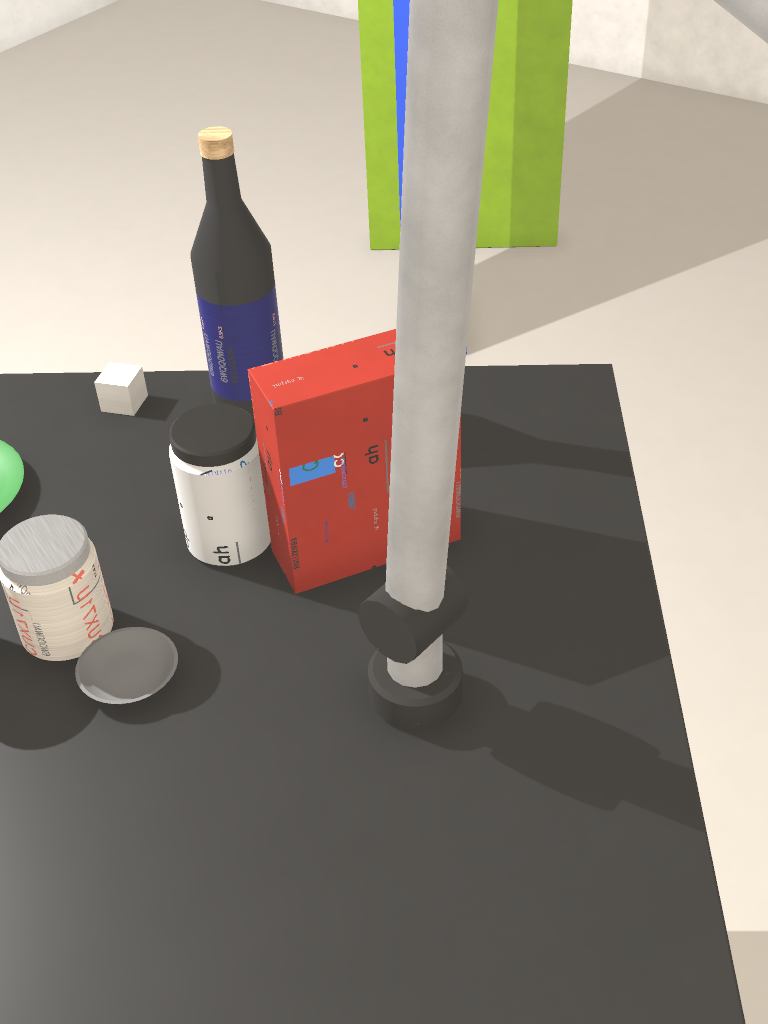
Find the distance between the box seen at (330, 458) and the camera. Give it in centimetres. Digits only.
98

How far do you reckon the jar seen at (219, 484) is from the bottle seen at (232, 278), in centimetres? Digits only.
22

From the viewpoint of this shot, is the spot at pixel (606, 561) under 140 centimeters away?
yes

